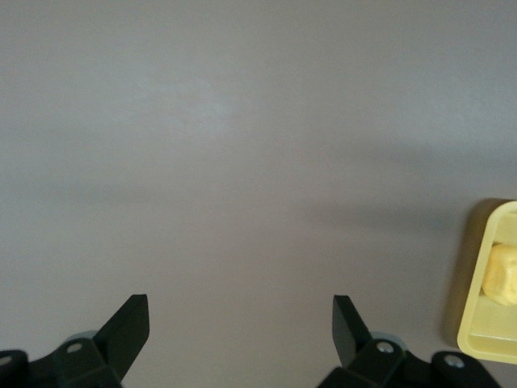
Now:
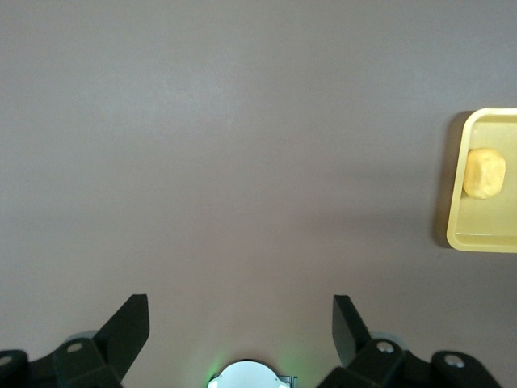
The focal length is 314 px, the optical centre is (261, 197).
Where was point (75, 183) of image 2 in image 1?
[37, 238]
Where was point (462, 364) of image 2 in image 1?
on the gripper
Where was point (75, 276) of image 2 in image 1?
[34, 335]
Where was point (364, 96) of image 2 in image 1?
[371, 170]
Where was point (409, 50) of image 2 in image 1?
[428, 121]
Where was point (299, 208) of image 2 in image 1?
[285, 288]
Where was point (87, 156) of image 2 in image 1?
[51, 210]
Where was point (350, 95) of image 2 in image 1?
[354, 168]
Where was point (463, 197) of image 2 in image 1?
[481, 296]
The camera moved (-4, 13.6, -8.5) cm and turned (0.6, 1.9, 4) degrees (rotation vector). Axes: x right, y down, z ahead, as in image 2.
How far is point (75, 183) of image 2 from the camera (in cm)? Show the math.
Match in image 1: (37, 238)
Lens distortion: small
Corrected for the turn = (37, 238) rotated by (-0.6, -1.9, -4) degrees = (24, 259)
Disparity in y = 259 − 183 = 76 px
Pixels from centre = 259 − 197 = 62 px
Depth = (focal length × move down − pixels from centre × move ahead) ÷ disparity = (314 × 13.6 − 62 × (-8.5)) ÷ 76 = (4270.4 − (-527)) ÷ 76 = 4797.4 ÷ 76 = 63.1 cm
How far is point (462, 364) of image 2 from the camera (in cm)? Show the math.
Match in image 1: it moves with the camera, so can't triangulate
Depth by eye ≈ 9.3 cm
